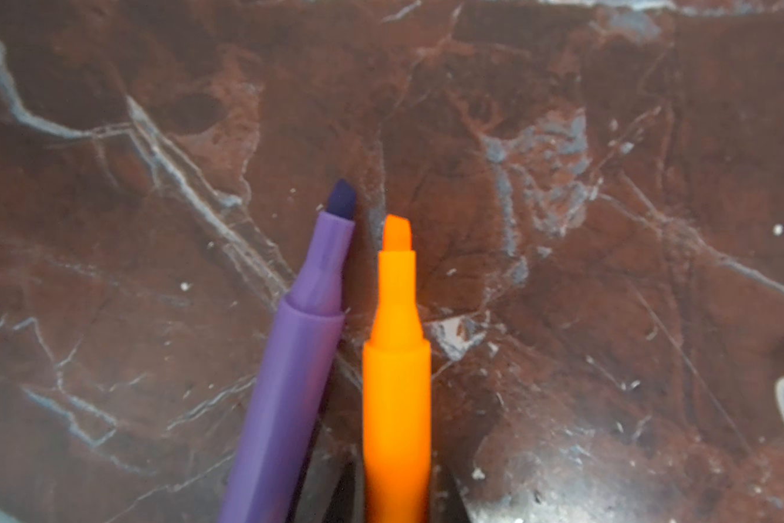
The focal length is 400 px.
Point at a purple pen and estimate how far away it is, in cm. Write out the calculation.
Position in the image: (308, 320)
Edges: (252, 393), (317, 412)
Size in the image = sqrt((317 - 252)**2 + (412 - 393)**2) = 68 px
Real size ~ 1.5 cm
Distance = focal length * real size / size in the image = 400 * 1.5 / 68 = 8.8 cm
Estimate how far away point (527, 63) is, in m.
0.090
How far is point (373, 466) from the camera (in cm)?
8.1
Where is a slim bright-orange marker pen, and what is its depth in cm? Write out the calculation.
Position in the image: (395, 354)
Edges: (363, 415), (430, 415)
Size in the image = 430 - 363 = 67 px
Real size ~ 1.4 cm
Distance = focal length * real size / size in the image = 400 * 1.4 / 67 = 8.4 cm
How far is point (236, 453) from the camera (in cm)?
9.0
